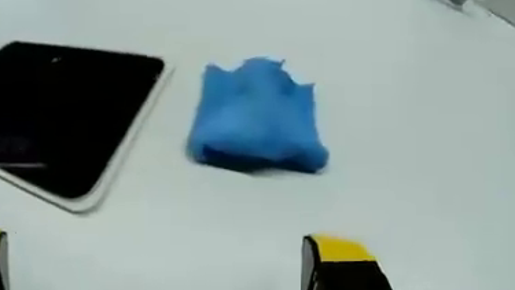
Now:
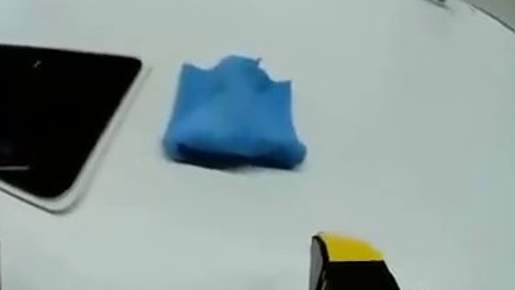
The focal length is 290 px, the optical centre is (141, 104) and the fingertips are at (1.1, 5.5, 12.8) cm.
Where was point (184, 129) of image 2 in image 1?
[209, 131]
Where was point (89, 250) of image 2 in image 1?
[110, 251]
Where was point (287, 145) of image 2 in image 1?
[310, 148]
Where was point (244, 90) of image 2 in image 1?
[268, 93]
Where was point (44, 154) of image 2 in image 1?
[66, 153]
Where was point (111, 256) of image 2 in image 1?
[132, 256]
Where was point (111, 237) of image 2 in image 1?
[133, 237]
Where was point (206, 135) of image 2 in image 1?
[232, 137]
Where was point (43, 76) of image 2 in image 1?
[63, 74]
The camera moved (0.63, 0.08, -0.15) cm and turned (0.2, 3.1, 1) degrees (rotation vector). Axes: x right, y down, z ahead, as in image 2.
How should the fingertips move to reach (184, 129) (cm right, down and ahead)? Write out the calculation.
Same point in image 1: (209, 131)
Lens distortion: small
Corrected for the turn = (209, 131) rotated by (-0.2, -3.1, -1) degrees = (193, 131)
Shift in x = 193 - 184 = 9 px, too small to triangulate
Depth ~ 19.3 cm
Right of the camera = (x - centre x) * depth / focal length = (184 - 141) * 19.3 / 290 = 2.9 cm
Down from the camera = (y - centre y) * depth / focal length = (129 - 104) * 19.3 / 290 = 1.7 cm
From the fingertips = (right, down, depth) - fingertips = (2.9, 1.7, 19.3) - (1.1, 5.5, 12.8) = (1.8, -3.8, 6.5) cm
Between the fingers? no
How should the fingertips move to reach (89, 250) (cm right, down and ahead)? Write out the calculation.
Same point in image 1: (110, 251)
Lens distortion: too large to triangulate
Depth ~ 16.0 cm
Right of the camera ~ -3.2 cm
Down from the camera ~ 9.0 cm
From the fingertips = (right, down, depth) - fingertips = (-3.2, 9.0, 16.0) - (1.1, 5.5, 12.8) = (-4.3, 3.5, 3.2) cm
Between the fingers? no
